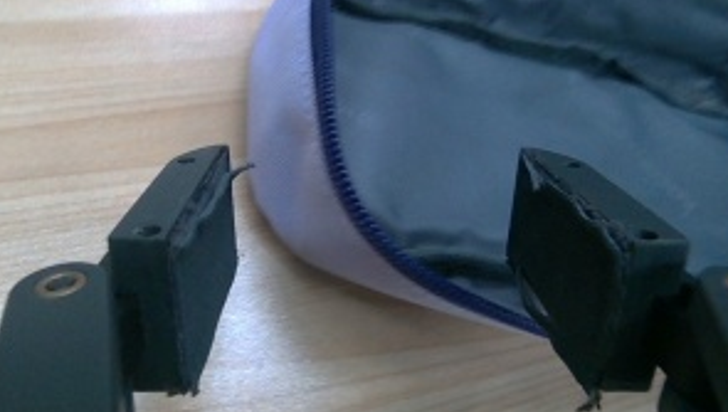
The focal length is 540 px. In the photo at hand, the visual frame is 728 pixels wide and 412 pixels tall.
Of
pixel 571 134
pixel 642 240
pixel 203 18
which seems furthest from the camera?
pixel 571 134

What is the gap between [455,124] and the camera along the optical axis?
173 mm

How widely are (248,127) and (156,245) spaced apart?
8.4 cm

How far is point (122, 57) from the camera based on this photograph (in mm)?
152

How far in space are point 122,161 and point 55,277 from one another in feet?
0.239

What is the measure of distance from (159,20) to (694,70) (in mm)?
204

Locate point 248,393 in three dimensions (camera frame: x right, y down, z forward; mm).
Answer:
(-27, 43, 123)

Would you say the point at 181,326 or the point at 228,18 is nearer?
the point at 181,326

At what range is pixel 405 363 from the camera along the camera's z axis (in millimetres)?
139

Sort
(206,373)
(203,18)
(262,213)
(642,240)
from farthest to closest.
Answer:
(203,18), (262,213), (206,373), (642,240)

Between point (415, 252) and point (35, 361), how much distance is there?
4.14 inches

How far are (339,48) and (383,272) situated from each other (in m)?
0.085

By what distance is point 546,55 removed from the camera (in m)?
0.201

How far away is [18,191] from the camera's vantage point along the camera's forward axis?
12.6 centimetres

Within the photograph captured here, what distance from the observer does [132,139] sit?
141mm

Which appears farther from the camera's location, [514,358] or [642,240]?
[514,358]

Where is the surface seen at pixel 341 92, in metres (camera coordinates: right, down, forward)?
(-0.007, -0.035, 0.162)

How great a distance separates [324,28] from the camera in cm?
12.4

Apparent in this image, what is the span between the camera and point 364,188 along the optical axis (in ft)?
0.494

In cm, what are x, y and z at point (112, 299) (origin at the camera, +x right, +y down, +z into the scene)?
(-3.3, 1.2, 6.8)

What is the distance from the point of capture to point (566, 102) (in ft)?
0.646

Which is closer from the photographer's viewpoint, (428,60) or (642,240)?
(642,240)

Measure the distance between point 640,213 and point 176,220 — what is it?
6.9cm
